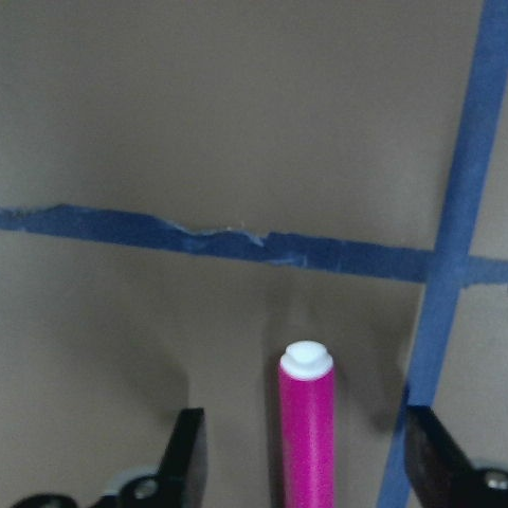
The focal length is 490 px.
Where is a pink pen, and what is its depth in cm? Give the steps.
Pixel: (306, 364)
Edges: (282, 424), (333, 424)
Apparent size = 333 − 282 = 51 px
Physical size ≈ 1.5 cm
Depth = focal length × physical size / apparent size = 490 × 1.5 / 51 = 14.4 cm
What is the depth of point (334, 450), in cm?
15.6
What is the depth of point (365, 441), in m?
0.15
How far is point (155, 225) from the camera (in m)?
0.14
